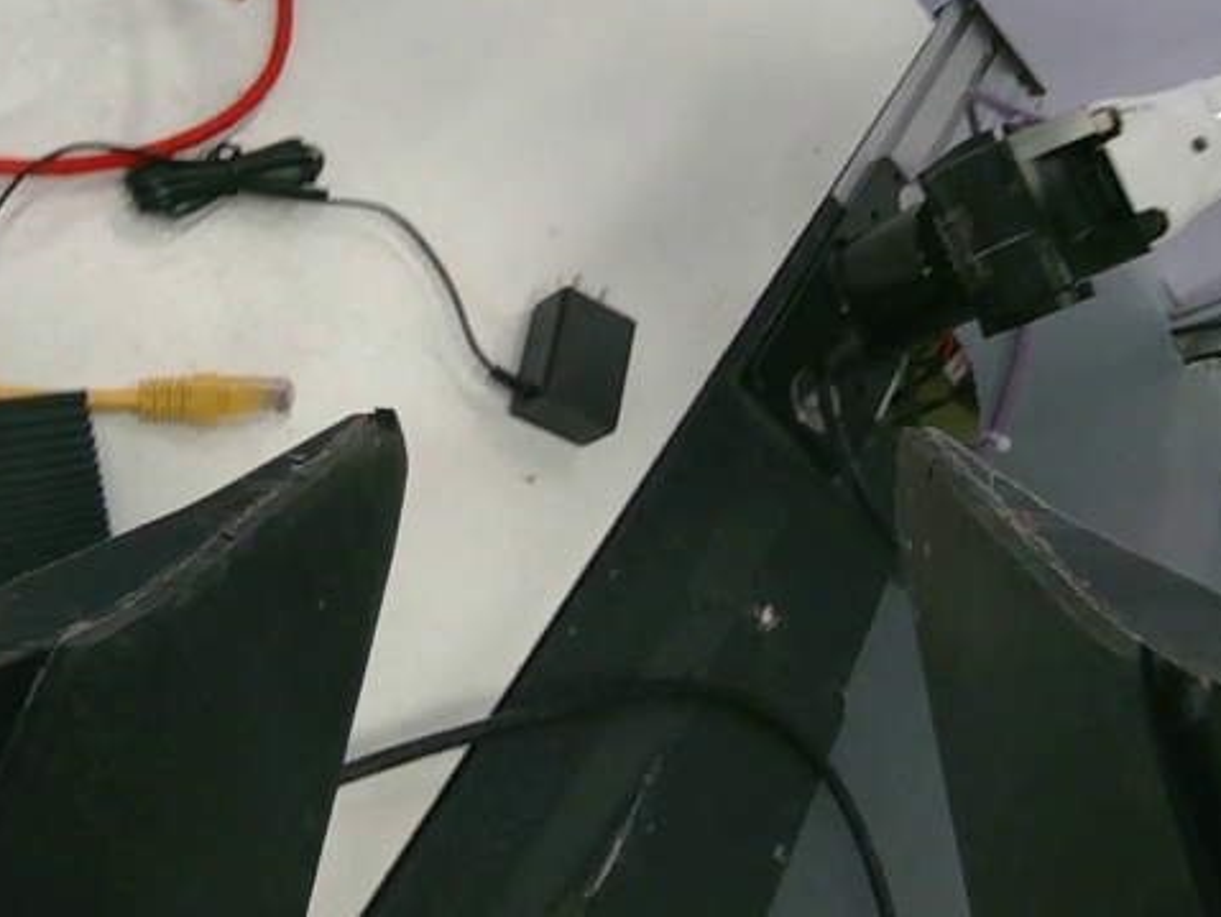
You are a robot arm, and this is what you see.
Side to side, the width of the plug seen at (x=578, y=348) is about 3.8 cm.
